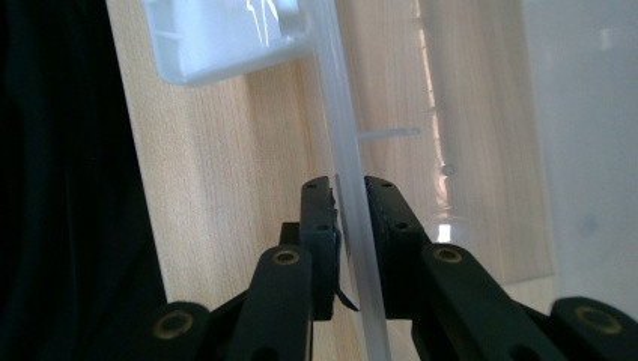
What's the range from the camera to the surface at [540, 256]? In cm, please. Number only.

18.7

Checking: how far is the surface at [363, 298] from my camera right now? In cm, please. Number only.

6.4

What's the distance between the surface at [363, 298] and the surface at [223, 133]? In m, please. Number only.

0.123

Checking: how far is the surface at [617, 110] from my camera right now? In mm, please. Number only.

186

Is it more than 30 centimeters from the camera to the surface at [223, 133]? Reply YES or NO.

NO

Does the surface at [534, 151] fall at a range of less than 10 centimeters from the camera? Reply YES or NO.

NO

